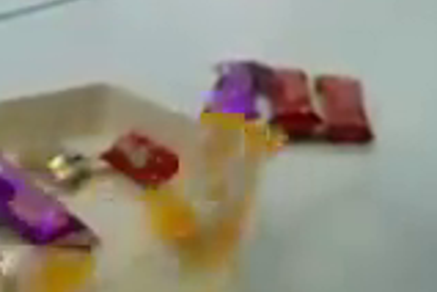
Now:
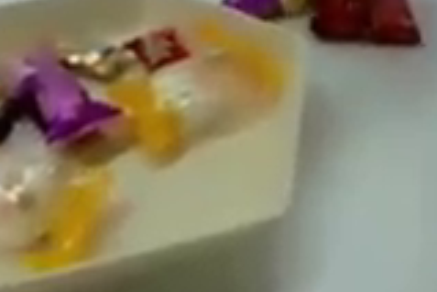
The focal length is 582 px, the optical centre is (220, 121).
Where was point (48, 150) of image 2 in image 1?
[21, 246]
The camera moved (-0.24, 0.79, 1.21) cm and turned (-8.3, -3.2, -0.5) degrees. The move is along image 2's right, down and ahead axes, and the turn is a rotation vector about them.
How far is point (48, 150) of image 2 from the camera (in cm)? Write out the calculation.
In image 1: (21, 246)
Lens distortion: too large to triangulate
Estimated depth: about 24.9 cm
